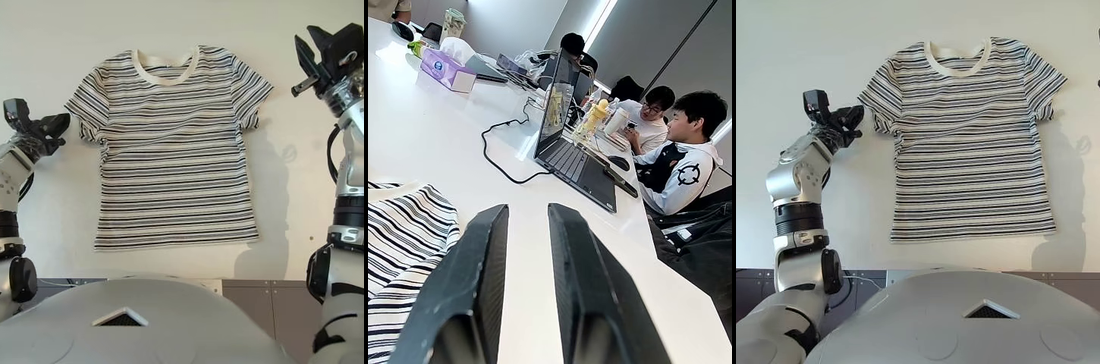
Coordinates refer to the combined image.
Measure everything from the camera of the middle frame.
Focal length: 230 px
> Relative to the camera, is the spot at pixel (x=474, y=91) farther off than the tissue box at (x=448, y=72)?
yes
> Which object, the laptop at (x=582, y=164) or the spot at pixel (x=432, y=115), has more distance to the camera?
the laptop at (x=582, y=164)
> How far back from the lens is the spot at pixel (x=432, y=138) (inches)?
about 15.8 in
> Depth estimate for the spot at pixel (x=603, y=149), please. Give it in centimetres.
about 111.3 cm
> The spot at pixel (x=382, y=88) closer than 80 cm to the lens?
yes
